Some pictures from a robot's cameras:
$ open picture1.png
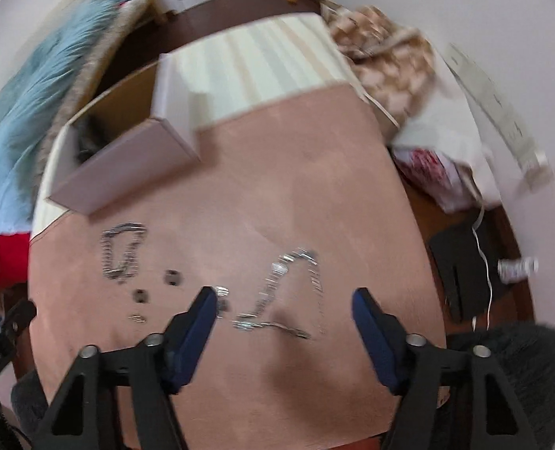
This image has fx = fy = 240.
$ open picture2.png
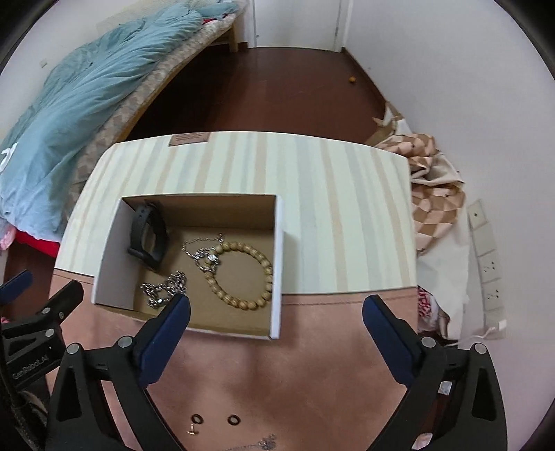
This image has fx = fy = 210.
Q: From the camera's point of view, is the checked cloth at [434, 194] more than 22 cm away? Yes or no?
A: Yes.
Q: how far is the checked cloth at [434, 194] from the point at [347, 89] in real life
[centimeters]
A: It's about 109.1 cm.
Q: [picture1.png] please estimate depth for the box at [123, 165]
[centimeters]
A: Somewhere near 19.5 cm.
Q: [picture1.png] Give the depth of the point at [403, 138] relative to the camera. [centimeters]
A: About 54.2 cm from the camera.
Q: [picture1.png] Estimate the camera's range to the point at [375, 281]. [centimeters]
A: 16.7 cm from the camera.
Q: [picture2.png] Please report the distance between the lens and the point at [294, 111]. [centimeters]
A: Maybe 103.0 cm.
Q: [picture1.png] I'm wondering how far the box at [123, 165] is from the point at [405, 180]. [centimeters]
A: Approximately 67.5 cm.
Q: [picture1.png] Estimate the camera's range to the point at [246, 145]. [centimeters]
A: 22.4 cm or so.
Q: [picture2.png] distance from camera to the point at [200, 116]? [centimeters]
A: Depth: 102.6 cm.
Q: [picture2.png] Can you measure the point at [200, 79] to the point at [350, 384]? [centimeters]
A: roughly 185.1 cm
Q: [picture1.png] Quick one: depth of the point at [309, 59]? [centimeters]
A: Roughly 25.2 cm from the viewpoint.
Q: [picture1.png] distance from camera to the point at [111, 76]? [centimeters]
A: Approximately 127.7 cm.
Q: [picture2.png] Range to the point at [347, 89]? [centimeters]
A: Around 117.1 cm.
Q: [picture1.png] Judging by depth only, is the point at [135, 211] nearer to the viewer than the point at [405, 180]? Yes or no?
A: Yes.
